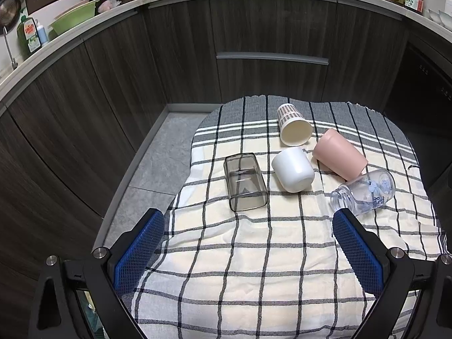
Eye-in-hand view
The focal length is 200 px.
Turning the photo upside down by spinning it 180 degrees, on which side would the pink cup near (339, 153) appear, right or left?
left
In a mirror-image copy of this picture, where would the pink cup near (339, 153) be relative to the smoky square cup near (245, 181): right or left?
left
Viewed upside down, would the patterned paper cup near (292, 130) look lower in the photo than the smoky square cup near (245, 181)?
yes
